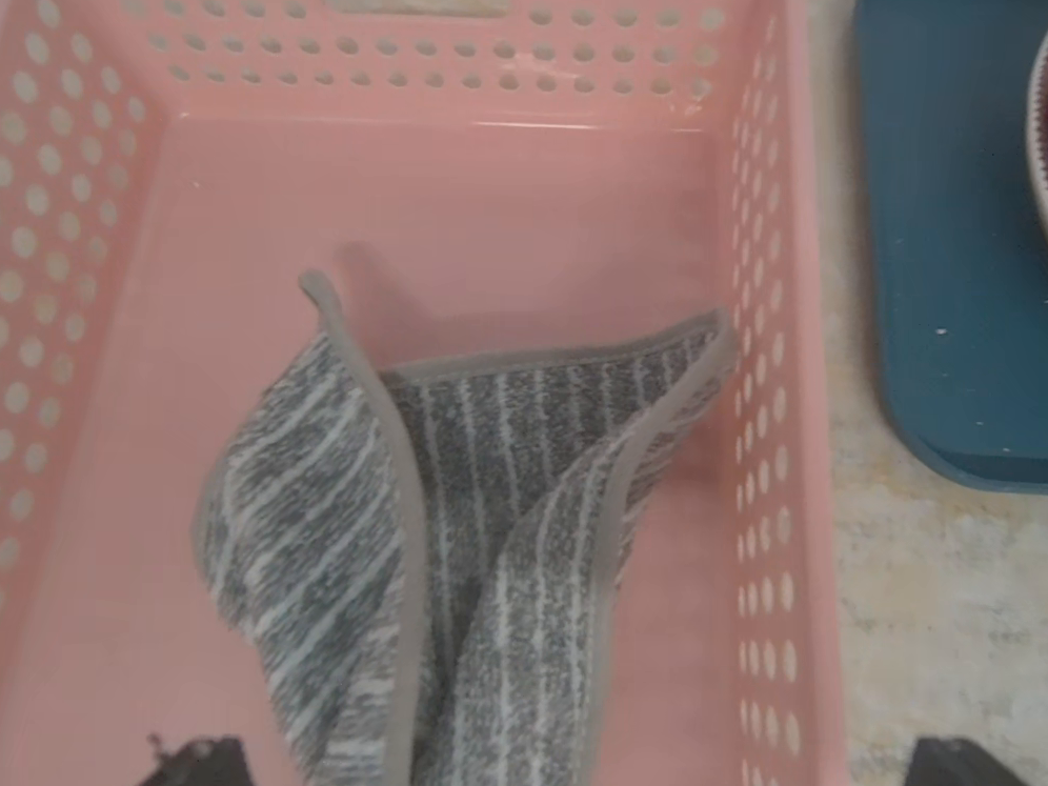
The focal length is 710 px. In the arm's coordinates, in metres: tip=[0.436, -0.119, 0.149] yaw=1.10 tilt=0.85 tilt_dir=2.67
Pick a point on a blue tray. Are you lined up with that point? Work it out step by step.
Blue tray: pixel (1021, 402)
Going straight down, the gripper lands at: (549, 689)
Offset right in the picture ≈ 0.163 m
Offset up in the picture ≈ 0.083 m
Picture right, in the arm's axes = (cos(yaw), sin(yaw)) = (cos(1.10), sin(1.10)) = (0.454, 0.891)
Picture up, in the arm's axes = (-sin(yaw), cos(yaw)) = (-0.891, 0.454)
Move = offset right × picture right + offset up × picture up = 0.163 × (0.454, 0.891) + 0.083 × (-0.891, 0.454) = (0.000, 0.183) m
New position = tip + move = (0.436, -0.119) + (0.000, 0.183) = (0.436, 0.064) m
Distance to move = √(0.000² + 0.183²) = 0.183 m
Lined up (within 0.02 m)? 0.183 ≥ 0.02, so no
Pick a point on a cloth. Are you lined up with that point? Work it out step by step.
Cloth: pixel (418, 511)
Going straight down, the gripper lands at: (549, 689)
Offset right in the picture ≈ -0.036 m
Offset up in the picture ≈ 0.044 m
Picture right, in the arm's axes = (cos(yaw), sin(yaw)) = (cos(1.10), sin(1.10)) = (0.454, 0.891)
Picture up, in the arm's axes = (-sin(yaw), cos(yaw)) = (-0.891, 0.454)
Move = offset right × picture right + offset up × picture up = -0.036 × (0.454, 0.891) + 0.044 × (-0.891, 0.454) = (-0.056, -0.012) m
New position = tip + move = (0.436, -0.119) + (-0.056, -0.012) = (0.380, -0.131) m
Distance to move = √((-0.056)² + (-0.012)²) = 0.057 m
Lined up (within 0.02 m)? 0.057 ≥ 0.02, so no
